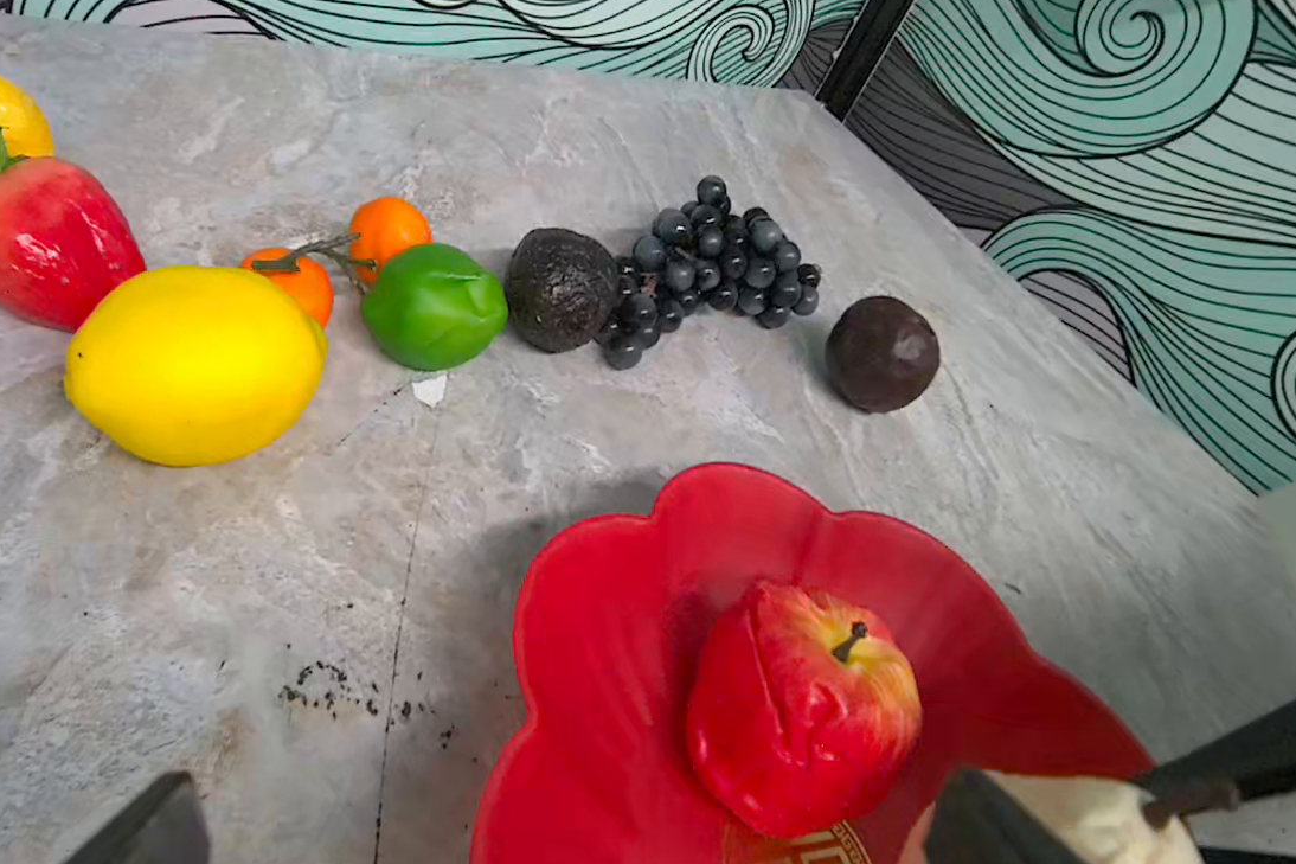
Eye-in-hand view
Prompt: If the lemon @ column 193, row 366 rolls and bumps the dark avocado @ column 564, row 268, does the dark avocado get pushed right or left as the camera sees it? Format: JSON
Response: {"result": "right"}

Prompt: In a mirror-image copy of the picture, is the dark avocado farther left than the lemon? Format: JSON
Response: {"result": "yes"}

